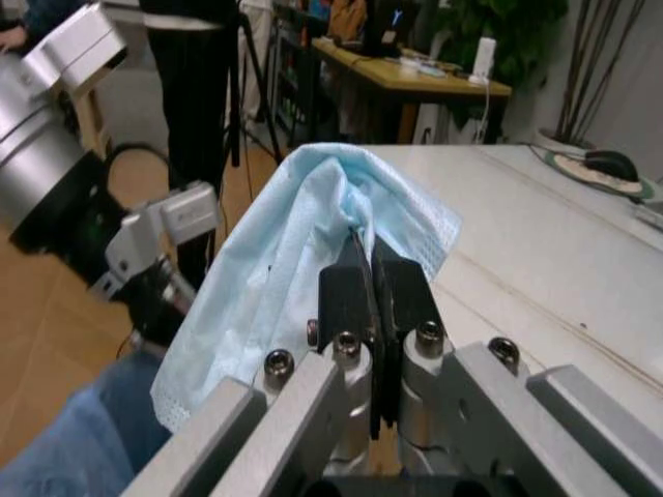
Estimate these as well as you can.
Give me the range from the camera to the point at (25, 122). ~8.3 in
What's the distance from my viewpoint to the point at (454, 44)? ~102.2 in
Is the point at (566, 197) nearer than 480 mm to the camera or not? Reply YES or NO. NO
